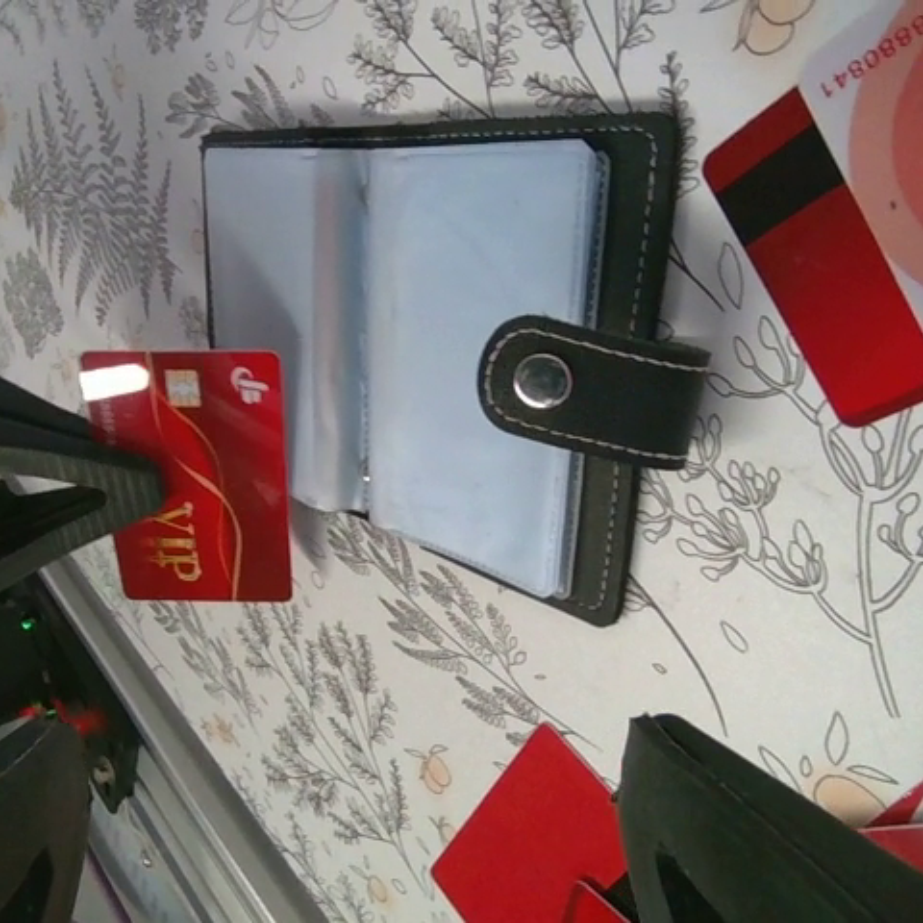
How much higher or lower than the tool line is the black card holder at (616, 414), as seen by the wrist camera? Round it. Answer: up: 0.02 meters
Looking at the gripper, is the red card at (187, 408) off to its left or its right? Answer: left
How much left-right adjustment before the fingers are lined up with the black card holder at (616, 414)? Round it. Answer: right: 0.04 meters
In gripper-forward terms, how far away is the red card at (187, 408) from the tips? Round it. Answer: about 0.13 meters
Tell me the along-axis distance from the gripper's tips to the black card holder at (616, 414). Round it. Answer: about 0.06 meters
